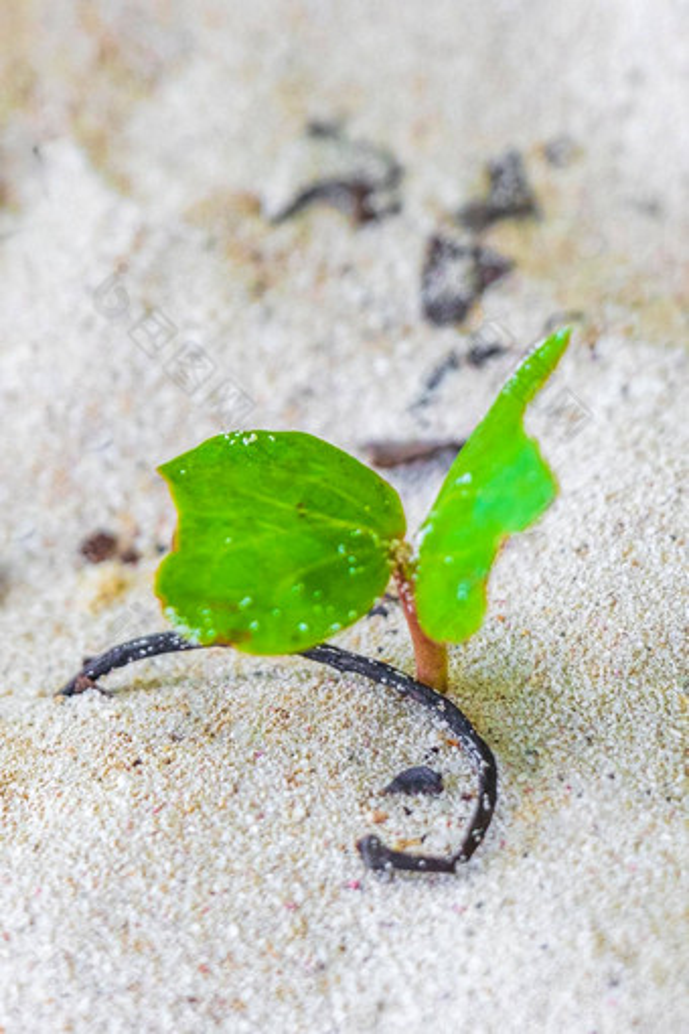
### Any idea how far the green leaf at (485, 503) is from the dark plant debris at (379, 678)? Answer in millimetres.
45 mm.

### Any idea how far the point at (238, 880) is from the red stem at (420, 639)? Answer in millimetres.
46 mm.

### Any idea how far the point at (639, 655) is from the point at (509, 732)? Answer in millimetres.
26 mm.

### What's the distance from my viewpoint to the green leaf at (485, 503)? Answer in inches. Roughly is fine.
9 in.

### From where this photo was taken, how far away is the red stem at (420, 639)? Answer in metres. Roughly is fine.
0.25 m.

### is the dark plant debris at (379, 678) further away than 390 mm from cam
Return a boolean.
False

